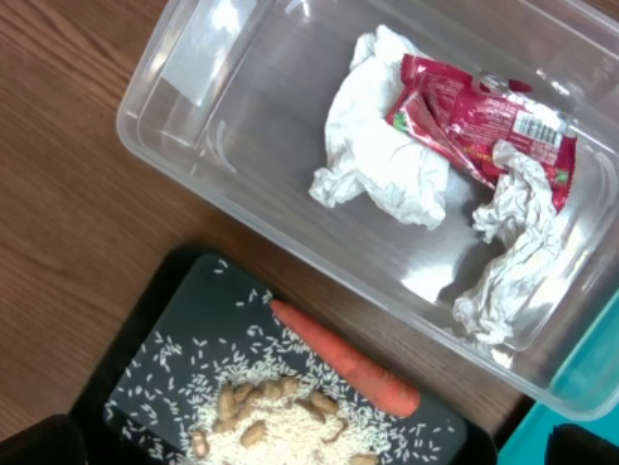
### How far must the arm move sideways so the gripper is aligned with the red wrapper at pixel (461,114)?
Right 9.3cm

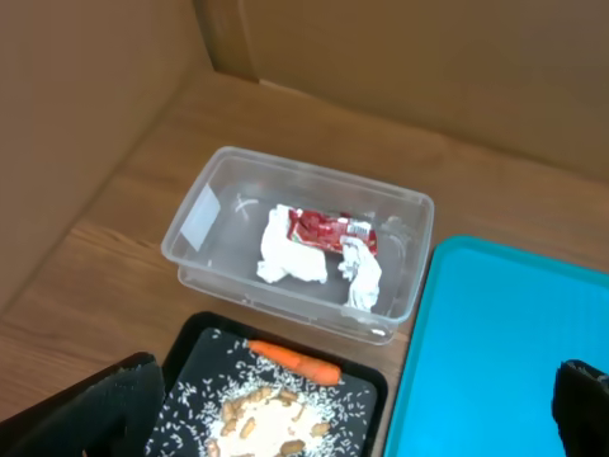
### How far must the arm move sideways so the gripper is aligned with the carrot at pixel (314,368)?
Left 5.6cm

